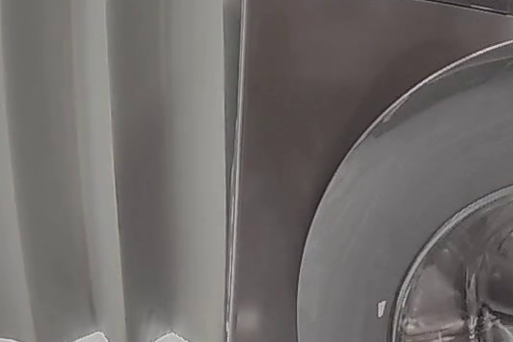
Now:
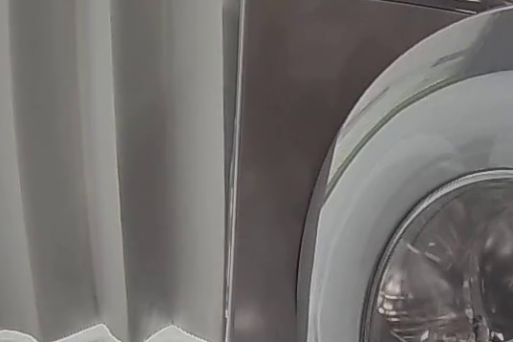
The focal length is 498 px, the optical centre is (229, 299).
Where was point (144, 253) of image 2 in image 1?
[143, 260]
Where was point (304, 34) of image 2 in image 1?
[309, 32]
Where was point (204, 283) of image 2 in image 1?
[205, 289]
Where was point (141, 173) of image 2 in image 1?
[139, 177]
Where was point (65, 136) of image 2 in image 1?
[60, 139]
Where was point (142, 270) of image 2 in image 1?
[141, 277]
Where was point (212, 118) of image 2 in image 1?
[212, 121]
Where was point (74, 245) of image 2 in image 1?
[70, 252]
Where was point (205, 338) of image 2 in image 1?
out of view
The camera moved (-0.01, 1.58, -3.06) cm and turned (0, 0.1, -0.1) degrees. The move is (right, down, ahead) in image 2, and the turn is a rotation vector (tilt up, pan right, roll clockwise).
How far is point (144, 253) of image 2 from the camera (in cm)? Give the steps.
Match in image 1: (143, 260)
Lens distortion: small
Without the rotation = (143, 260) rotated by (0, -0.1, 0.1) degrees = (142, 260)
Parallax in y = 260 - 253 = 7 px, too small to triangulate
Depth by eye ≈ 103.6 cm
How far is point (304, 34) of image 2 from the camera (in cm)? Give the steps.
Match in image 1: (309, 32)
Lens distortion: too large to triangulate
Depth by eye ≈ 39.7 cm
